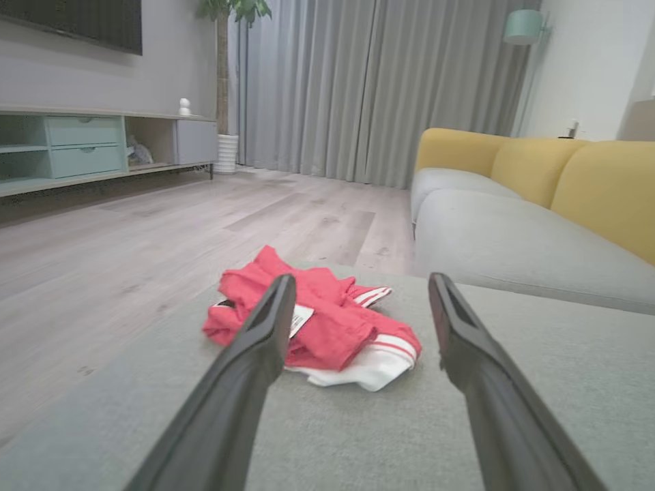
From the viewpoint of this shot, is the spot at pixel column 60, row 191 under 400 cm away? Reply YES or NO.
YES
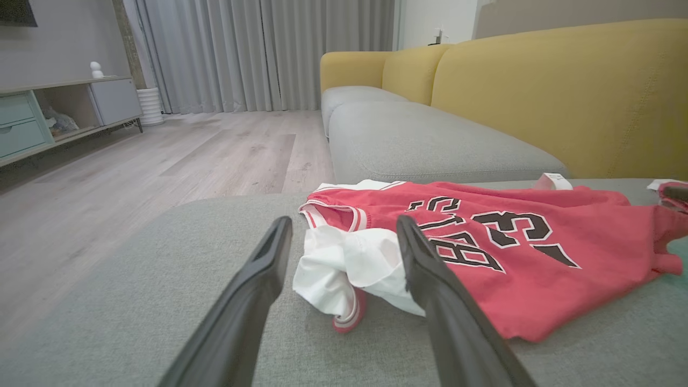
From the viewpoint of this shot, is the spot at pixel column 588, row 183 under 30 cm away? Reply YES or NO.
NO
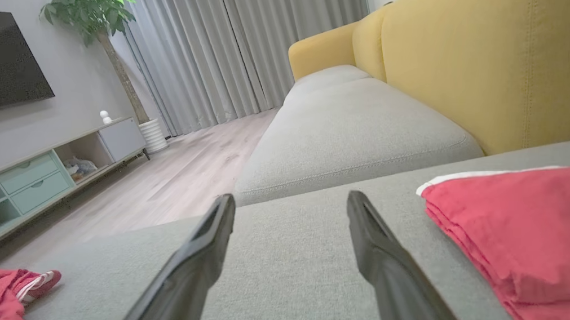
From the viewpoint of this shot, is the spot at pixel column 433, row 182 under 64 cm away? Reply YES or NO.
YES
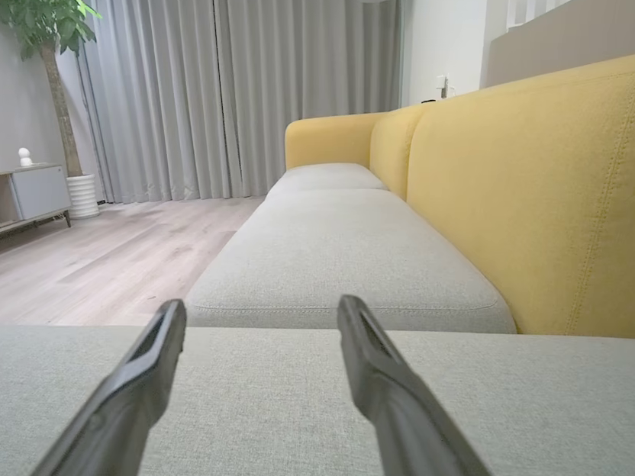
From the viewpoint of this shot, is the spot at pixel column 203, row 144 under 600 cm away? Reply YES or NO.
YES
